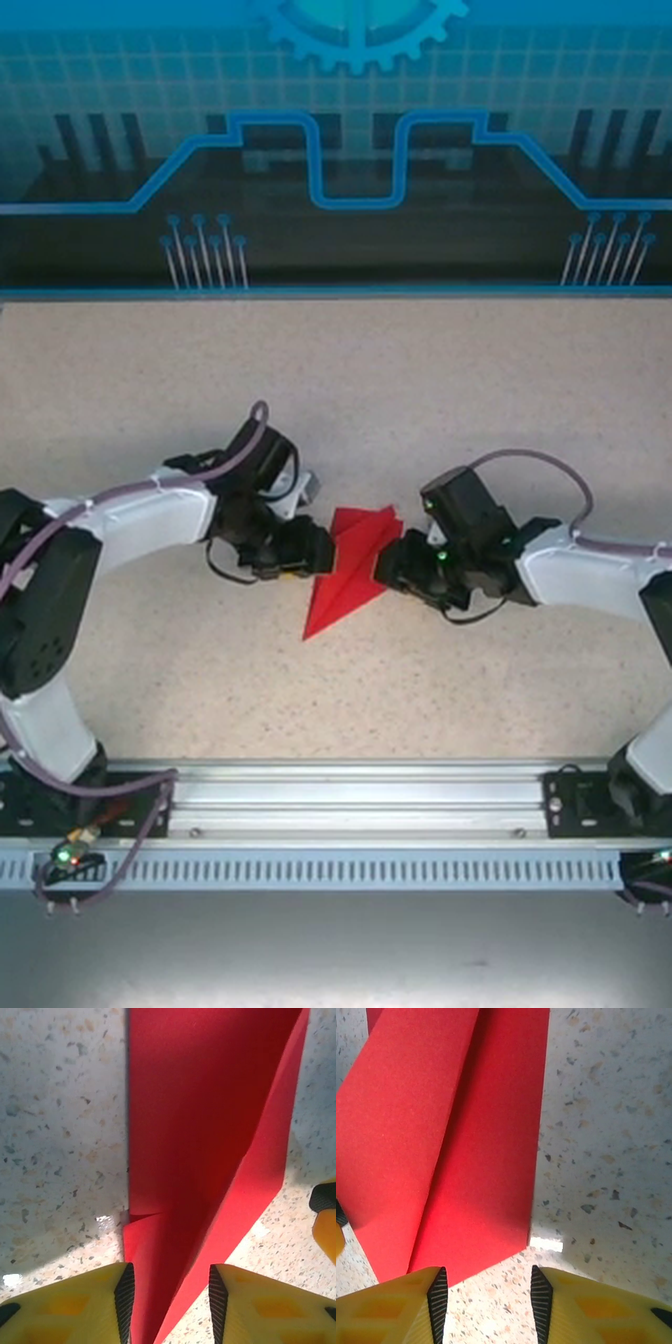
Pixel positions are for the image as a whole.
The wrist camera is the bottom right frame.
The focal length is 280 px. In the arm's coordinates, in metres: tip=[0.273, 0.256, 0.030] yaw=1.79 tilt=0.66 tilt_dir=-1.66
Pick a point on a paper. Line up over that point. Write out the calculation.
Paper: pixel (450, 1148)
Spot straight below the gripper: (522, 1252)
Gap right in the image ~ -0.034 m
Gap up in the image ~ 0.039 m
Image right, in the arm's axes = (cos(yaw), sin(yaw)) = (cos(1.79), sin(1.79)) = (-0.217, 0.976)
Image up, in the arm's axes = (-sin(yaw), cos(yaw)) = (-0.976, -0.217)
Move = gap right * image right + gap up * image up = -0.034 * (-0.217, 0.976) + 0.039 * (-0.976, -0.217) = (-0.031, -0.042) m
New position = tip + move = (0.273, 0.256) + (-0.031, -0.042) = (0.242, 0.214) m
Distance to move = sqrt((-0.031)**2 + (-0.042)**2) = 0.052 m
Lined up before the move (within 0.02 m)? 0.052 >= 0.02, so no
